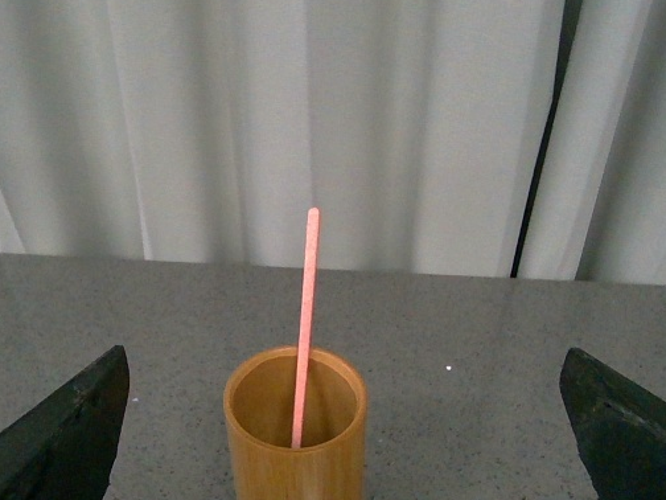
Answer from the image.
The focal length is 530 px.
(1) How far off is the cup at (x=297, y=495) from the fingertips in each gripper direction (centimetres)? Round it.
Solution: Left 0cm; down 18cm; forward 10cm.
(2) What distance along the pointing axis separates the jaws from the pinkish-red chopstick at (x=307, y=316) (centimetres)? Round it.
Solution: About 17cm.
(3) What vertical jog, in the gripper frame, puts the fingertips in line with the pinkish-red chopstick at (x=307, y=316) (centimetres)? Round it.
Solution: Down 13cm.
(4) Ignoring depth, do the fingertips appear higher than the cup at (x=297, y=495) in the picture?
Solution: Yes.
